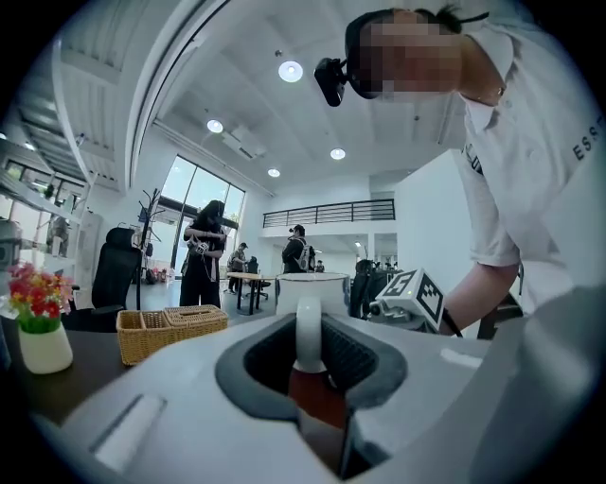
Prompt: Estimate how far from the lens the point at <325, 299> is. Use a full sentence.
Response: The point at <325, 299> has a depth from the camera of 104 millimeters.

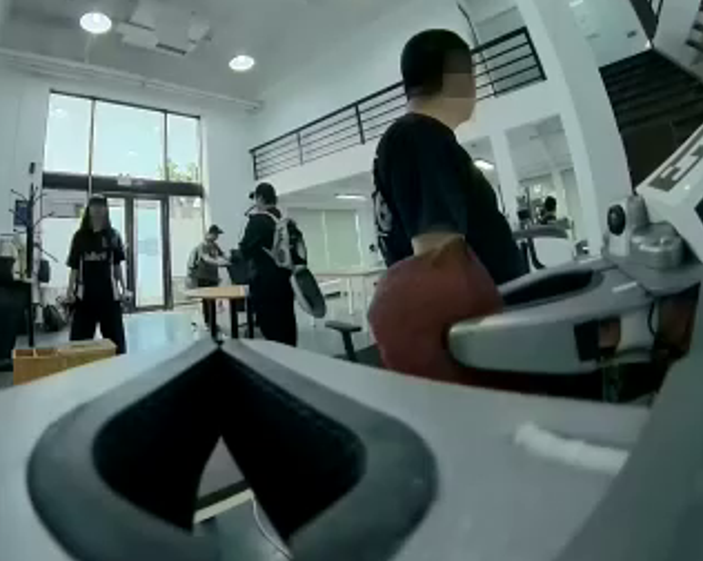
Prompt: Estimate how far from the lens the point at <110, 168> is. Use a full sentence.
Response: The point at <110, 168> has a depth from the camera of 4780 millimeters.

